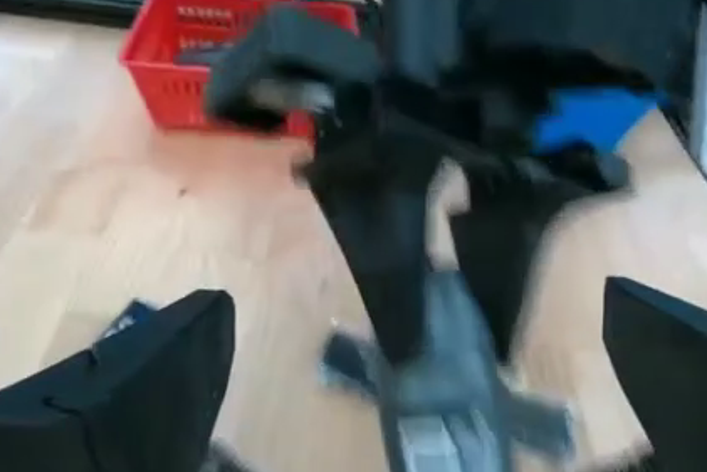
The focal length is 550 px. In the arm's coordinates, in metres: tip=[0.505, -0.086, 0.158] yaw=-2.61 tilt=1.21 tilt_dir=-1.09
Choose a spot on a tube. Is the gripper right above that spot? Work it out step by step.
Tube: at (437, 382)
Where the gripper would land: below the image
Error right in the image ≈ 0.023 m
Error up in the image ≈ 0.023 m
Image right, in the arm's axes = (cos(yaw), sin(yaw)) = (cos(-2.61), sin(-2.61)) = (-0.862, -0.507)
Image up, in the arm's axes = (-sin(yaw), cos(yaw)) = (0.507, -0.862)
Move = error right × image right + error up × image up = 0.023 × (-0.862, -0.507) + 0.023 × (0.507, -0.862) = (-0.008, -0.031) m
New position = tip + move = (0.505, -0.086) + (-0.008, -0.031) = (0.497, -0.117) m
Distance to move = √((-0.008)² + (-0.031)²) = 0.032 m
Lined up (within 0.02 m)? 0.032 ≥ 0.02, so no
